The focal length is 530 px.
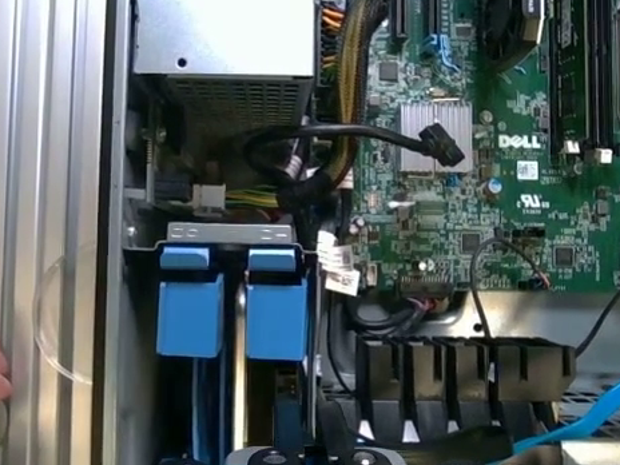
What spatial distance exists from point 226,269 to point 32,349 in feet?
0.716

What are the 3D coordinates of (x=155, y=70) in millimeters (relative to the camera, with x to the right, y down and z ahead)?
(-54, -57, 179)

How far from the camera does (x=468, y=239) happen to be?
340mm

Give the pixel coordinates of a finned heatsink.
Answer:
(416, 122)

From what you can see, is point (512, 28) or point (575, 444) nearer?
point (575, 444)

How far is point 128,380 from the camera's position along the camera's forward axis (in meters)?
0.205

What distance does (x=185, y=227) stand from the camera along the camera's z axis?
0.188 meters

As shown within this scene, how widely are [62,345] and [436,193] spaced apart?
26.5 cm

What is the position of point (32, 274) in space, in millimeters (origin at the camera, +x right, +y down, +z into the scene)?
(-187, 29, 341)

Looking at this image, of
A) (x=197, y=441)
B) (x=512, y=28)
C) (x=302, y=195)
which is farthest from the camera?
(x=512, y=28)

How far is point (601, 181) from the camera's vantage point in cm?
34.9

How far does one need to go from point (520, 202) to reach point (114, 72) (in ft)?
0.869

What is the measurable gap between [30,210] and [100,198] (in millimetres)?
208

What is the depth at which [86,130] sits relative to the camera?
0.347 m

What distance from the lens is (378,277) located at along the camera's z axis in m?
0.336

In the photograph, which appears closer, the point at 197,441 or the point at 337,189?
the point at 197,441

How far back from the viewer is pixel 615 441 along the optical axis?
262 millimetres

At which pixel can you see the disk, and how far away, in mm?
[279, 305], 190 mm

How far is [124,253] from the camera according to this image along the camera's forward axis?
0.587ft
